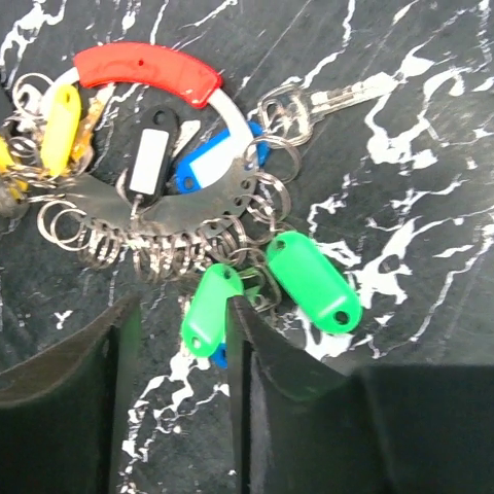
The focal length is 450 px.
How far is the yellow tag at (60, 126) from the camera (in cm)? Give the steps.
Real span: about 4.7 cm
Endpoints: (49, 174), (71, 85)
Span in the image = sqrt((71 - 49)^2 + (174 - 85)^2) = 92 px
Distance from the camera = focal length * real span / span in the image = 450 * 4.7 / 92 = 23.0 cm
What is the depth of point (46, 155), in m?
0.23
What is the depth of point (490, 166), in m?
0.15
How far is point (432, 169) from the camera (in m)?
0.16
